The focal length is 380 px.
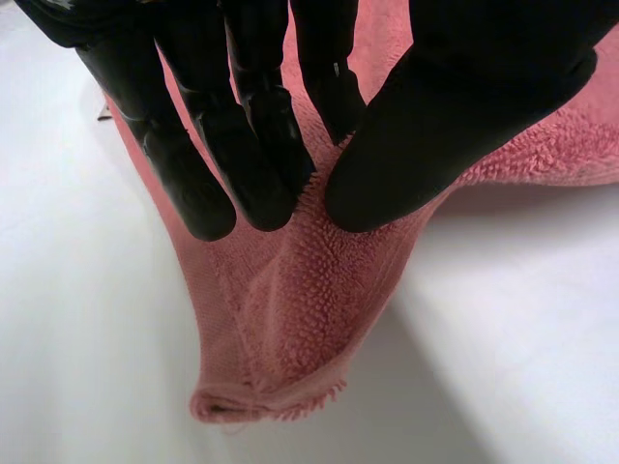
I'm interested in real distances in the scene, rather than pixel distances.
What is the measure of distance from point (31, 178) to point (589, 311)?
364mm

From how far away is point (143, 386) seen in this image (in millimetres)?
177

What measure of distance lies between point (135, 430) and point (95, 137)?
22.6 centimetres

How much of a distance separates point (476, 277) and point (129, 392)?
17.0cm

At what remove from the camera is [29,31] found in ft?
1.507

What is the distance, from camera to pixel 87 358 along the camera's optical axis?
19.1 cm

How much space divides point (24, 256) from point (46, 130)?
0.444 feet

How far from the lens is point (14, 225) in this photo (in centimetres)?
26.2

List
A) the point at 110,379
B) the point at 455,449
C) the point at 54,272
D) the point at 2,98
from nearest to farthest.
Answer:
the point at 455,449 → the point at 110,379 → the point at 54,272 → the point at 2,98

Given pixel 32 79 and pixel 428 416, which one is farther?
pixel 32 79

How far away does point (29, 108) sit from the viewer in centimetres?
34.9

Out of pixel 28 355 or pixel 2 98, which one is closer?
pixel 28 355

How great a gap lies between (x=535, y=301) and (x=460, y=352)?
0.041 meters

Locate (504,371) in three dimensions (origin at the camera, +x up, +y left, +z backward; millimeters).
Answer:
(-56, -79, -154)

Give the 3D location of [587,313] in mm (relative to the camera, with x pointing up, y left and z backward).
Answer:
(-33, -118, -160)

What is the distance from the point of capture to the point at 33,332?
20.8cm

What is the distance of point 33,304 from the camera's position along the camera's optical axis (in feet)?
0.717

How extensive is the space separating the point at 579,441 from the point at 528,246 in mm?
80

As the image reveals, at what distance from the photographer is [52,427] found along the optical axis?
175mm

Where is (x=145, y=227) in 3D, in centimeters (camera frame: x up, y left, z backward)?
(0.5, 9.9, -22.8)

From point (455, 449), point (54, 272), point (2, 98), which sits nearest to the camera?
point (455, 449)

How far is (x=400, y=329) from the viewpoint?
0.541 feet

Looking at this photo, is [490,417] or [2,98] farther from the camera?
[2,98]
